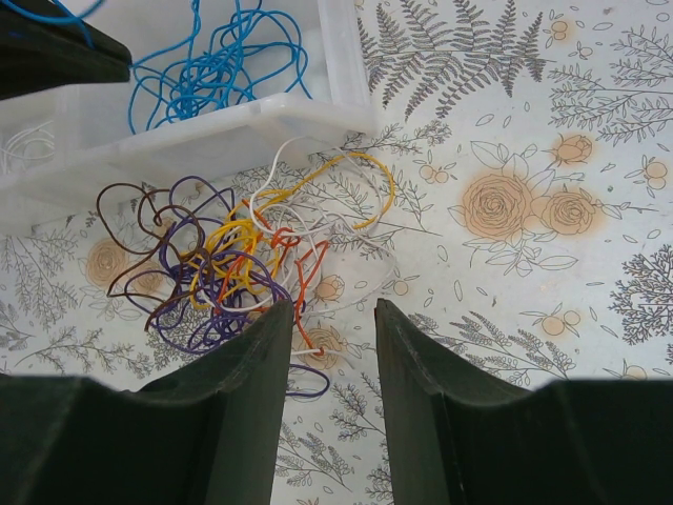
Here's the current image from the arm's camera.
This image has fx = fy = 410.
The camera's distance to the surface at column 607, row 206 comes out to 9.3 inches.
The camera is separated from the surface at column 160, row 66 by 12.4 inches.
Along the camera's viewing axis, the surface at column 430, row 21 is 11.2 inches out.
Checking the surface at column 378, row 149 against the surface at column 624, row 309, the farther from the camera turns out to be the surface at column 378, row 149.
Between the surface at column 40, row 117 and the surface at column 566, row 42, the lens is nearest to the surface at column 566, row 42.
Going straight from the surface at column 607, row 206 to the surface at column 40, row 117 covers 17.6 inches.
